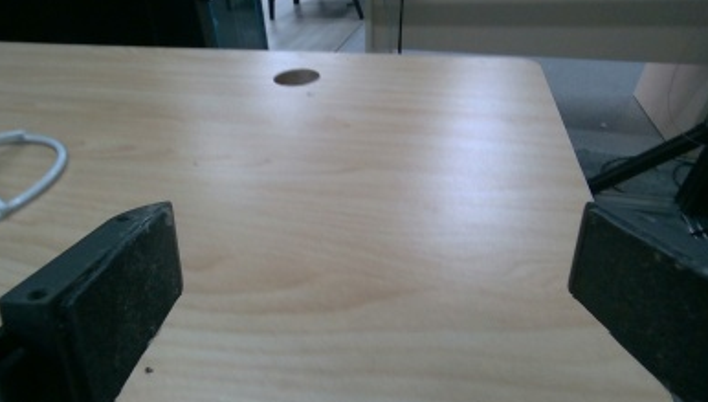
Relative to the camera, is the spot at (61, 107) nearer than the spot at (35, 171)? (Y/N) N.
Of the spot at (428, 101) and the spot at (413, 44), which lies nearer to the camera? Use a full sentence. Comparing how far the spot at (428, 101) and the spot at (413, 44) are from the camera, the nearer is the spot at (428, 101).
Compute the depth of the spot at (241, 4) in camera coordinates. Use a full sentence. Measured from the camera, the spot at (241, 4) is 186.3 centimetres away.
